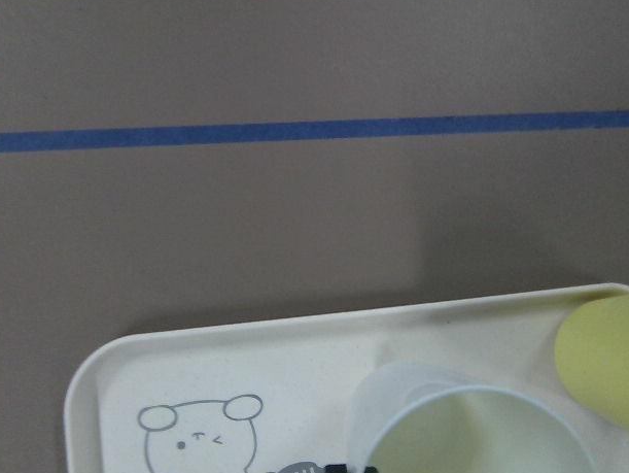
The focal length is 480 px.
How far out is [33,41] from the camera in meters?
0.246

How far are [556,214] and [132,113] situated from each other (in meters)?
0.234

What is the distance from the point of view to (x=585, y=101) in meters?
0.272

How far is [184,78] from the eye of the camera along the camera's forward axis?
0.252m

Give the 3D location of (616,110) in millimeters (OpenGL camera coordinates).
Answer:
(174, 72, -273)

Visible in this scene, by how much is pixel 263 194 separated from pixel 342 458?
0.458ft

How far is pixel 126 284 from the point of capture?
9.43 inches

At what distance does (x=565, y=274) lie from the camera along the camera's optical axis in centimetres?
26.1

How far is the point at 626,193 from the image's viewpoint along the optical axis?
0.269 m

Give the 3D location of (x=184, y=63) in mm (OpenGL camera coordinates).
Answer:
(-68, 91, -252)

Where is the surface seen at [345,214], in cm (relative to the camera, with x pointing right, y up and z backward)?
(1.6, 1.1, -25.3)

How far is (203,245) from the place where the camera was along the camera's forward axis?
245mm

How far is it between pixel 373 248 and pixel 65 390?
6.59 inches

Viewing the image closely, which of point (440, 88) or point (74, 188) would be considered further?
point (440, 88)

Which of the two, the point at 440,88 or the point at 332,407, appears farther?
the point at 440,88

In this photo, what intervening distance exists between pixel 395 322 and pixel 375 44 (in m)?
0.151

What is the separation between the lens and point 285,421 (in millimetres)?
239

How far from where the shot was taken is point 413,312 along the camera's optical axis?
0.246 meters

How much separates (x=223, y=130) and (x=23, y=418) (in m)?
0.172
